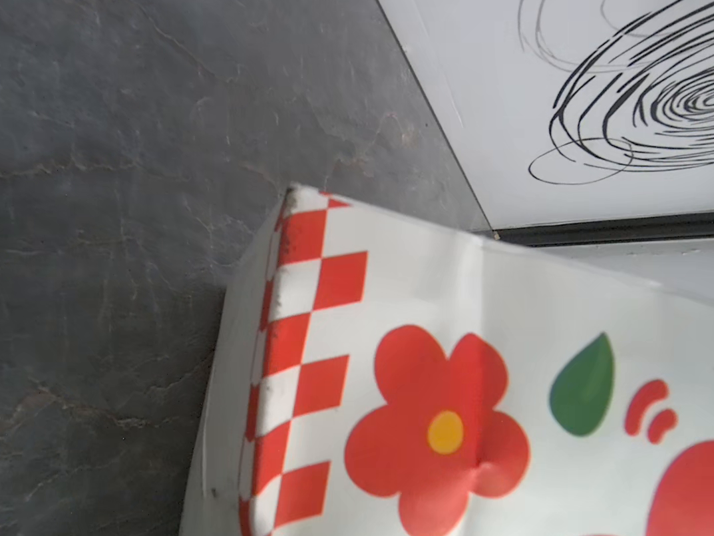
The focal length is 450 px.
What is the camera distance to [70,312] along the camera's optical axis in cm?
12.5

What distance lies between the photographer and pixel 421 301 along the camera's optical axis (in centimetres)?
11.0

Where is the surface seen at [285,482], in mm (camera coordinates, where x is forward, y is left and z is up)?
(91, 16, -43)

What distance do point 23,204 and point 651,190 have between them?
816mm

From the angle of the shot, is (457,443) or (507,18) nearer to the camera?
(457,443)

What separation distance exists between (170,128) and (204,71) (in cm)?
3.3

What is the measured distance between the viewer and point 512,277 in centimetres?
11.8

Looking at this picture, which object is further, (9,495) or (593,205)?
(593,205)

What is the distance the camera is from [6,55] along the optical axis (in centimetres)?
11.3

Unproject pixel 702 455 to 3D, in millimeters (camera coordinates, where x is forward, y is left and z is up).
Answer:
(125, -82, -44)

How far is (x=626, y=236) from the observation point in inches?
33.55

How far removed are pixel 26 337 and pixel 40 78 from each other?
7.2 centimetres

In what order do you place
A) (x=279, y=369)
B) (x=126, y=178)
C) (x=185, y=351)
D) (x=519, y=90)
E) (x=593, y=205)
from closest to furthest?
1. (x=279, y=369)
2. (x=126, y=178)
3. (x=185, y=351)
4. (x=519, y=90)
5. (x=593, y=205)

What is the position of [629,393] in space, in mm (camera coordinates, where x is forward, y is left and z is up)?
(120, -63, -29)

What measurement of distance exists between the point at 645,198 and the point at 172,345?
797mm

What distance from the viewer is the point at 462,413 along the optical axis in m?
0.112

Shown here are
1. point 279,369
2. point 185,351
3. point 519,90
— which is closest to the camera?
point 279,369

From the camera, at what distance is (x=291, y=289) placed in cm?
9.7

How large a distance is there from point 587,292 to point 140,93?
5.95 inches

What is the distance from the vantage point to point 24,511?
0.353 feet

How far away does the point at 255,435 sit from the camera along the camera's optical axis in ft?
0.295

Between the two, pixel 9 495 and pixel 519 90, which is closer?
pixel 9 495

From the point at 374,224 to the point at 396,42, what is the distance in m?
0.335
